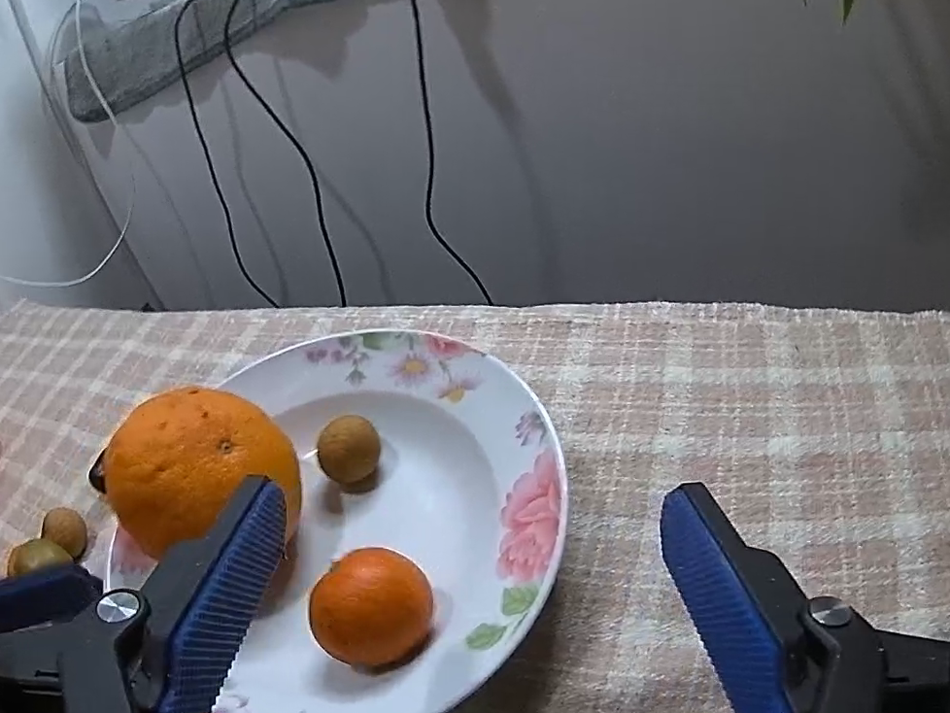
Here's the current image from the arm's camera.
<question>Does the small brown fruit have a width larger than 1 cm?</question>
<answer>Yes</answer>
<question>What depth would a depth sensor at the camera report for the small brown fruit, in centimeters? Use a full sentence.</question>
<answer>In this image, the depth of the small brown fruit is roughly 22.4 cm.</answer>
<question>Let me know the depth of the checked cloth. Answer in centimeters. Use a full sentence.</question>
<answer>The camera is separated from the checked cloth by 18.9 cm.</answer>
